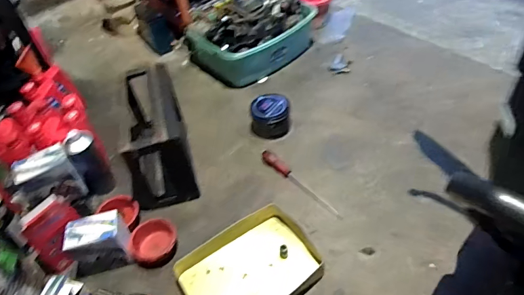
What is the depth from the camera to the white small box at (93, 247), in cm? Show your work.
Edges: (62, 251), (130, 233)
Physical size across the view ~ 17.5 cm
Size in pixels = sqrt((130 - 62)**2 + (251 - 233)**2) = 70 px
Focal length ~ 380 px
Distance = focal length * physical size / size in pixels = 380 * 17.5 / 70 = 95.0 cm
